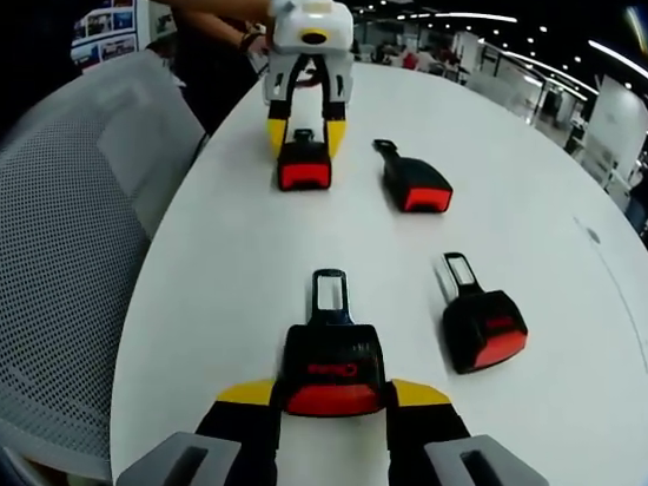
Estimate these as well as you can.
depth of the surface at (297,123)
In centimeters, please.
37.3 cm
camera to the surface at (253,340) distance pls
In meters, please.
0.137 m
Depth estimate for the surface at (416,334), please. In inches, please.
5.6 in
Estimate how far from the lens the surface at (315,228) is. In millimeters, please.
204 mm
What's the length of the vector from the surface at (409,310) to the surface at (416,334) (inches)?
0.7 in
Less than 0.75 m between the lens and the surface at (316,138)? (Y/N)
Y
